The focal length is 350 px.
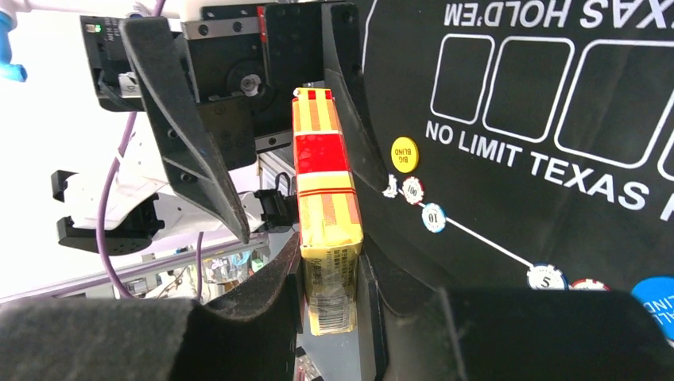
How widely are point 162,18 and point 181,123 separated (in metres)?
0.053

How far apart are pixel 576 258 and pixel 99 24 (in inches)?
17.19

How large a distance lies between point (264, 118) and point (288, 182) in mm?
565

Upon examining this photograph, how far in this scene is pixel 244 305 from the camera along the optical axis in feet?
0.245

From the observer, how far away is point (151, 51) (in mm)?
169

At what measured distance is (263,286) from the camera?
8.9 cm

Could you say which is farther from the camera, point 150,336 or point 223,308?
point 223,308

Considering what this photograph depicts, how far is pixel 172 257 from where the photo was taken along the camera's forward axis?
3.160ft

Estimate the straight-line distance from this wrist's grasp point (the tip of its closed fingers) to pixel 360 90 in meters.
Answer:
0.114

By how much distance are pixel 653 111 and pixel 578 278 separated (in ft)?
0.517

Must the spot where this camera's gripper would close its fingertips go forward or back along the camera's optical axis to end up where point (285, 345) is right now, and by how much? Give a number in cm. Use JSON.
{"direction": "back", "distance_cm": 5.8}

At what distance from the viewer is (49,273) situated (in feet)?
2.654

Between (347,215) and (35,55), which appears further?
(35,55)

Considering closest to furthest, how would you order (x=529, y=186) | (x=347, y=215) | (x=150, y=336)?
(x=150, y=336), (x=347, y=215), (x=529, y=186)

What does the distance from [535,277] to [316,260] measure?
1.094 ft

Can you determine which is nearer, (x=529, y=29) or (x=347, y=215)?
(x=347, y=215)

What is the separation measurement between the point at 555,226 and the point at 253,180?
2.733 ft

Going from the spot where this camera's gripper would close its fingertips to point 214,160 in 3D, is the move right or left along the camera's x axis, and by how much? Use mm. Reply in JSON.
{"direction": "left", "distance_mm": 61}

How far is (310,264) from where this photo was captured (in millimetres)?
113

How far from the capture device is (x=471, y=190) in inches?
16.10

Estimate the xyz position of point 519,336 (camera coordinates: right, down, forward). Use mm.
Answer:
(17, 13, 31)

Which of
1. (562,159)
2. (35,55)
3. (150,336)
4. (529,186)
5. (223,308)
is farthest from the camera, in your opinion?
(35,55)

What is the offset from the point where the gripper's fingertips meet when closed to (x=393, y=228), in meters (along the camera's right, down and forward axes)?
(0.090, 0.034, 0.391)

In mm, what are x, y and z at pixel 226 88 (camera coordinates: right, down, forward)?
(-72, -69, 223)

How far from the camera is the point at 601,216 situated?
0.984 feet

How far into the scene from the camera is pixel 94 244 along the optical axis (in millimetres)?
433

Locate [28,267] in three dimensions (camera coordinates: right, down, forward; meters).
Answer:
(-0.707, 0.169, 0.778)
